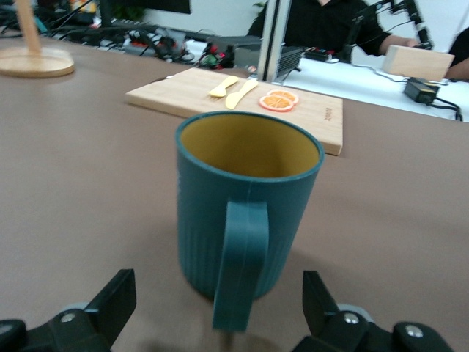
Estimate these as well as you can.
wrist cam up-down from the gripper axis to the teal cup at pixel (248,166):
up 2.6 inches
offset from gripper axis to the small handle at pixel (246,227):
right 0.6 inches; up 1.8 inches
three-part fingertip move to the cutting board at pixel (181,95):
left 3.1 inches; up 6.7 inches; forward 12.1 inches
